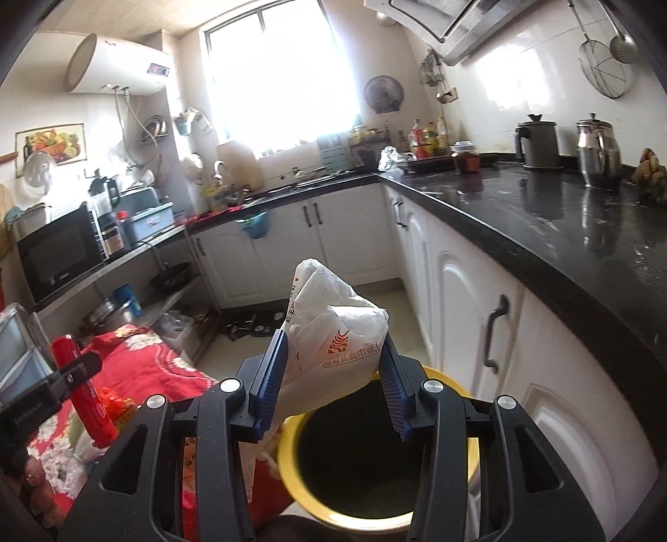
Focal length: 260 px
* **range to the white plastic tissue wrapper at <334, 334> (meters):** 0.12
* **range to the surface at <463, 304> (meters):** 0.42
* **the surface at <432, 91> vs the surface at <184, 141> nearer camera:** surface at <432, 91>
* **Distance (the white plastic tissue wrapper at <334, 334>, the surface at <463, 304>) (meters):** 0.39
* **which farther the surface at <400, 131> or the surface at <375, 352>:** surface at <400, 131>
